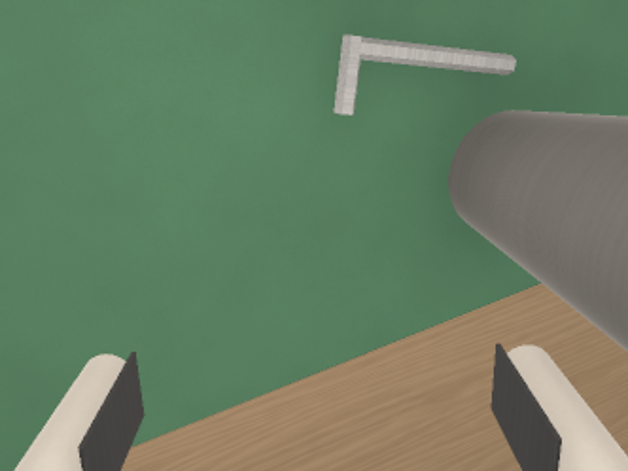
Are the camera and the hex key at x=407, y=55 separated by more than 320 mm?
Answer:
Nope
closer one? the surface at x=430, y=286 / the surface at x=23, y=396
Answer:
The surface at x=23, y=396
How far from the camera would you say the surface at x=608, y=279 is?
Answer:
About 119 mm
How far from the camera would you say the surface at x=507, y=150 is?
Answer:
About 159 mm
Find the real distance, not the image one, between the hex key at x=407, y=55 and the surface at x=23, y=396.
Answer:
About 172 mm
